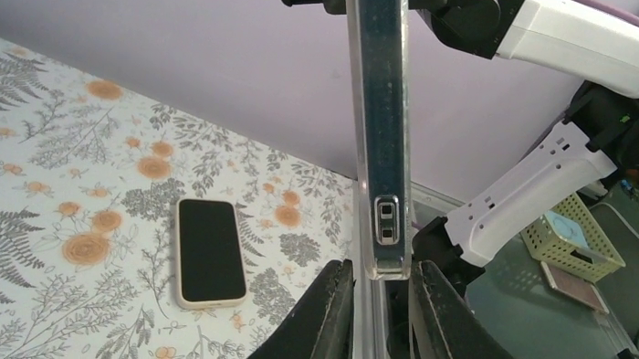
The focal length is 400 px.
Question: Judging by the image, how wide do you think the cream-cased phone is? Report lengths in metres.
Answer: 0.075 m

